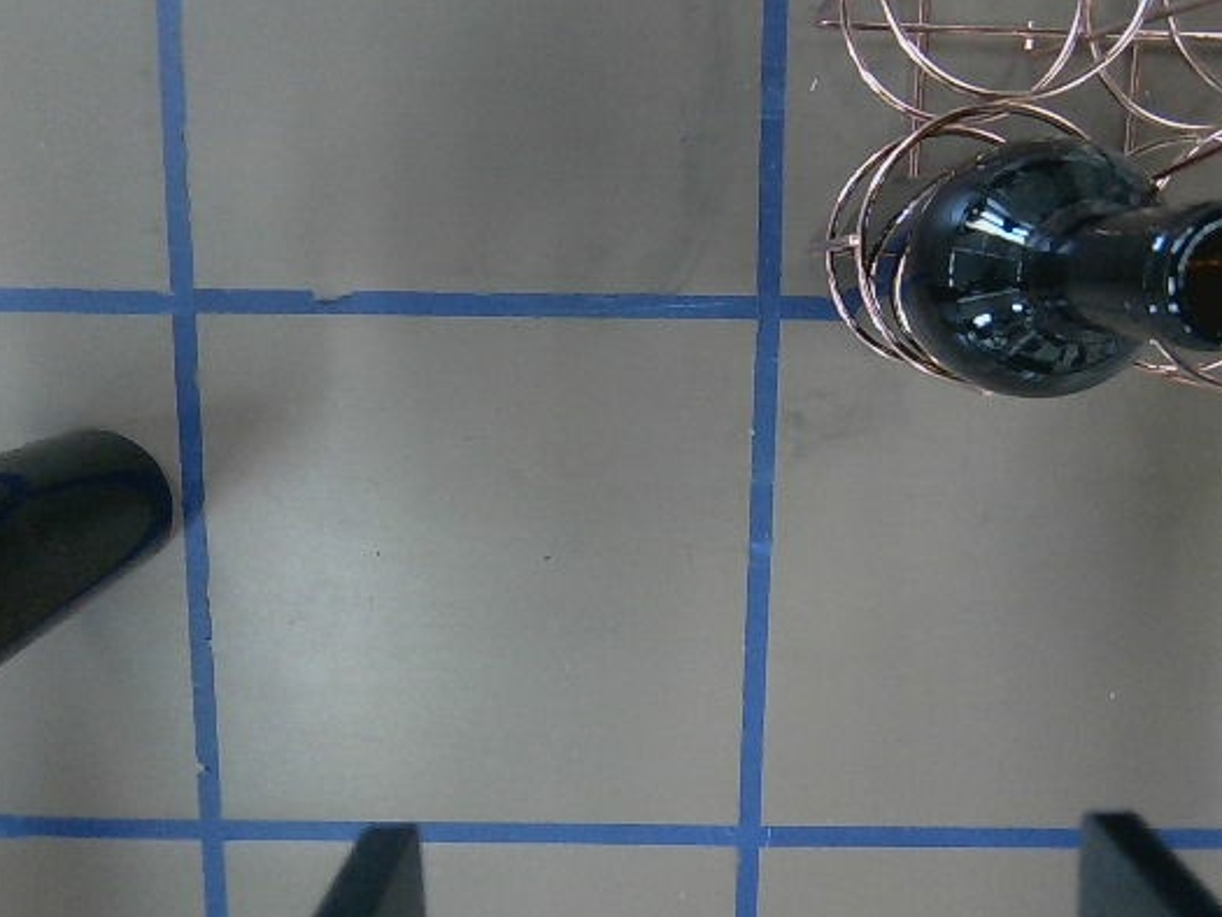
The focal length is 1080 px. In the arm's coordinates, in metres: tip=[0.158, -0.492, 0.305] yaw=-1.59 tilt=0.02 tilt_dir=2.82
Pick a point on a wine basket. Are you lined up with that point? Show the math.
Wine basket: at (1209, 94)
Going straight down, the gripper lands at: (698, 500)
Gap right in the picture: about 0.211 m
Gap up in the picture: about 0.165 m
Picture right, in the arm's axes = (cos(yaw), sin(yaw)) = (cos(-1.59), sin(-1.59)) = (-0.019, -1.000)
Picture up, in the arm's axes = (-sin(yaw), cos(yaw)) = (1.000, -0.019)
Move = gap right * picture right + gap up * picture up = 0.211 * (-0.019, -1.000) + 0.165 * (1.000, -0.019) = (0.161, -0.214) m
Goal = tip + move = (0.158, -0.492) + (0.161, -0.214) = (0.319, -0.706) m
Length of the move = sqrt(0.161^2 + (-0.214)^2) = 0.268 m
Lined up (within 0.02 m)? 0.268 >= 0.02, so no
